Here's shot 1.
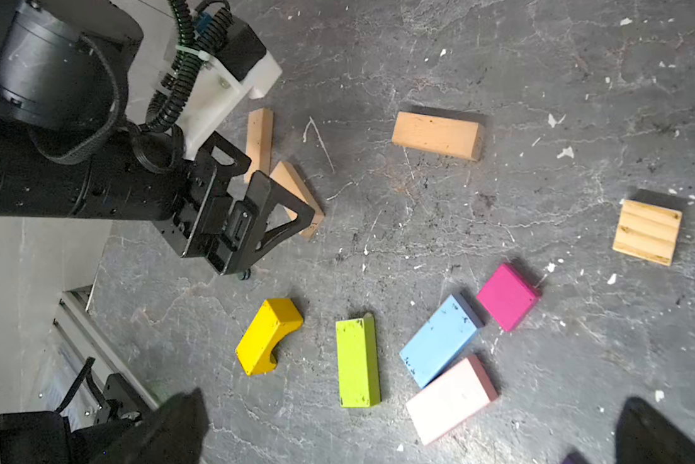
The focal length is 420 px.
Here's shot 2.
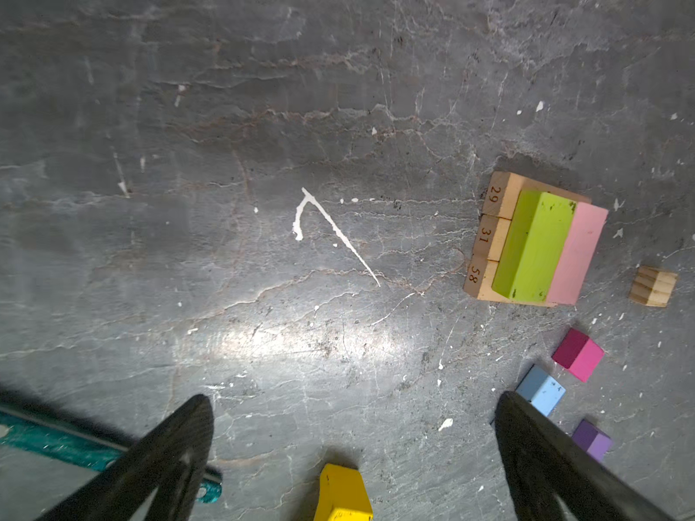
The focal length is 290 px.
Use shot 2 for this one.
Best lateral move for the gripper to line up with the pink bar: right.
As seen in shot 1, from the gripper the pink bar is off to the right.
